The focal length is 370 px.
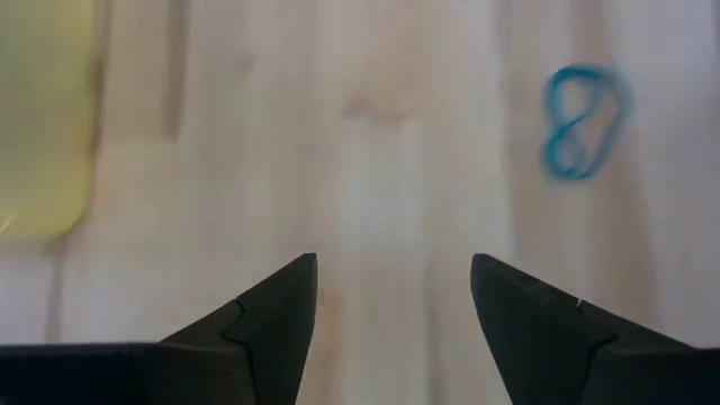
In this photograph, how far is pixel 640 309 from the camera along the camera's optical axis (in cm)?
19.7

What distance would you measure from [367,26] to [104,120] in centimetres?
15.4

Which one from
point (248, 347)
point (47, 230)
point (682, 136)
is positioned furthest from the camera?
point (682, 136)

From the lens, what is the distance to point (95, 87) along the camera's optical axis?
19.6 centimetres

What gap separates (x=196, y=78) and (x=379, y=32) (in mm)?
106

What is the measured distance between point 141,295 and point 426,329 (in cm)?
14.8

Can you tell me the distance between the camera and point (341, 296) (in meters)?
0.190

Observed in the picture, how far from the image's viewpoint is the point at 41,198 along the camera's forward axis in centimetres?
18.7

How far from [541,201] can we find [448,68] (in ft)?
0.302

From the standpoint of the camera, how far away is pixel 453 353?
189 mm

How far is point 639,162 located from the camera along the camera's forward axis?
20.6cm

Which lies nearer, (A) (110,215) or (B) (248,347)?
(B) (248,347)

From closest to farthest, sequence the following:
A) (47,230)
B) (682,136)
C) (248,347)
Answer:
(248,347)
(47,230)
(682,136)

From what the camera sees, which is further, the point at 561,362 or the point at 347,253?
the point at 347,253

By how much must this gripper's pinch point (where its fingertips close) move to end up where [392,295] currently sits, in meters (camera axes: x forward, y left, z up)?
(0.082, -0.005, -0.028)

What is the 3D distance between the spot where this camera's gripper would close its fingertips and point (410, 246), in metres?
0.086

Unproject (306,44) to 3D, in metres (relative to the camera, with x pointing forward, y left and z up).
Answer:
(0.206, 0.032, 0.092)

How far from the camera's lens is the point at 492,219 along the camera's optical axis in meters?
0.199

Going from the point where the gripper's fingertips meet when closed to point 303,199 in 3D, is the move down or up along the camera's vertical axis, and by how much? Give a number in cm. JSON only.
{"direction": "up", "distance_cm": 2.2}

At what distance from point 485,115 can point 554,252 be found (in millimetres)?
85

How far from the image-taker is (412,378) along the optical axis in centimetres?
18.7

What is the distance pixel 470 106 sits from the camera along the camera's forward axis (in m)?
0.206

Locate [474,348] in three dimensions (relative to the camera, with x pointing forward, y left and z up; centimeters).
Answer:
(19.0, -5.8, -7.4)

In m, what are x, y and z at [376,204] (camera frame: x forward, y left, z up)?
(0.197, -0.007, 0.001)

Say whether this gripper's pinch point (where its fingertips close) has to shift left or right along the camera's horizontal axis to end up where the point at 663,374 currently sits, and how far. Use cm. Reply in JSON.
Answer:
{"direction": "right", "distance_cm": 2.9}

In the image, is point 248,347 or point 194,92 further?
point 194,92

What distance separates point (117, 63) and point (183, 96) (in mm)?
41
